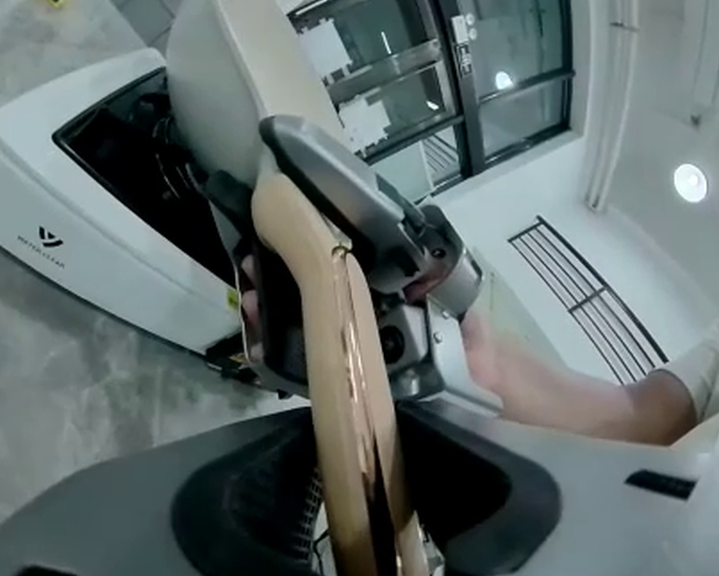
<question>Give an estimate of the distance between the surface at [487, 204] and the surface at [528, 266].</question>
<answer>Roughly 1.1 metres.</answer>
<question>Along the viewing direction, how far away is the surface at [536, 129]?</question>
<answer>Roughly 3.2 metres.</answer>
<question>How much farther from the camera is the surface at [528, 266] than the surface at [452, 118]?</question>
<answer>Roughly 0.9 metres.</answer>
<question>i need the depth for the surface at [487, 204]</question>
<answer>Roughly 3.6 metres.</answer>
